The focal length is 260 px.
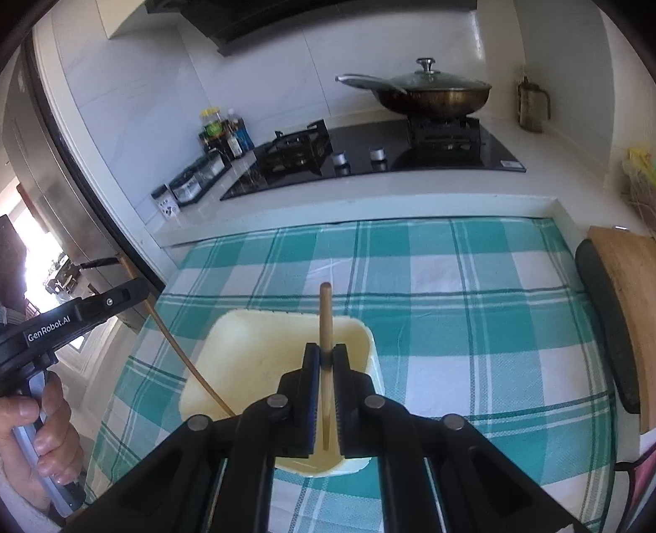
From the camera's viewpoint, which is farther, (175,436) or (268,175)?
(268,175)

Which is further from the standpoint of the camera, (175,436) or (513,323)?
(513,323)

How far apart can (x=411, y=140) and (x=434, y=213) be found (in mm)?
257

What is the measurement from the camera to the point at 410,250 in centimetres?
40.6

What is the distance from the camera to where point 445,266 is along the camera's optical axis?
364mm

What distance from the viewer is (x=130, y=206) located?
1.871 ft

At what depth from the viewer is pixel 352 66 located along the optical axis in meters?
0.696

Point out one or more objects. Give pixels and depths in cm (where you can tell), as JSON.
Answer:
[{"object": "teal checked tablecloth", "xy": [475, 294], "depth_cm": 31.7}, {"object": "gas hob", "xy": [370, 156], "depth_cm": 53.2}, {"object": "lidded wok", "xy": [433, 93], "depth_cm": 41.1}, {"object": "wooden cutting board", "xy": [634, 294]}, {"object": "dark fridge", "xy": [44, 160]}]

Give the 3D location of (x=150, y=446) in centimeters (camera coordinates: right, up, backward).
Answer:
(-28.2, -28.0, -25.8)

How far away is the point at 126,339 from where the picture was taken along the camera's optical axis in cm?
177.6

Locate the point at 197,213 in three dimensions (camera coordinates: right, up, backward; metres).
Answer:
(-0.362, 0.152, -0.641)

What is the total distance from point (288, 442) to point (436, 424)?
4.6cm

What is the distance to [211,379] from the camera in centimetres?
21.7

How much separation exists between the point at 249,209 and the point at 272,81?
2.041 ft

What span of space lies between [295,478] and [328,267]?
32.2cm

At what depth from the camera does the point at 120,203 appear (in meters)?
0.536

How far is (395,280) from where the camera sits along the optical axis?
1.228ft

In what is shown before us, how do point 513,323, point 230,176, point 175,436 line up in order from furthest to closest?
point 230,176
point 513,323
point 175,436
